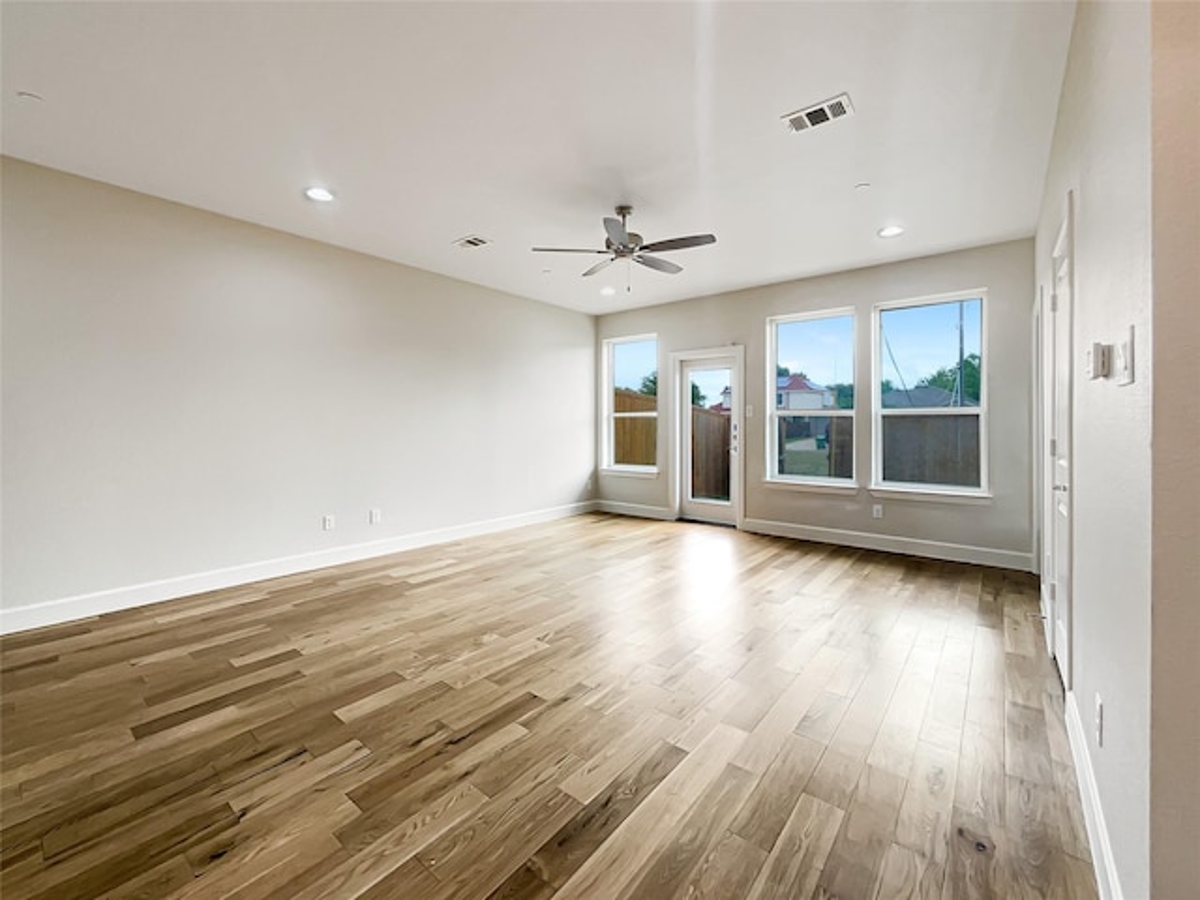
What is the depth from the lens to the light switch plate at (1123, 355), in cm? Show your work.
Edges: (1127, 327), (1127, 385)
True span across the line of sight ≈ 14.0 cm
Span in pixels = 385 - 327 = 58 px
Focal length ≈ 510 px
Distance from the camera = focal length · true span / span in pixels = 510 · 14.0 / 58 = 123.1 cm
